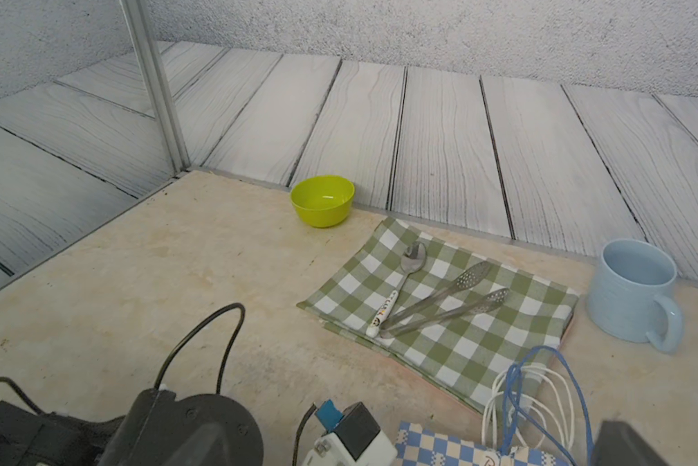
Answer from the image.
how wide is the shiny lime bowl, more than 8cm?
Yes.

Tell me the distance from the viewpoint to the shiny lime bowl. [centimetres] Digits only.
80.6

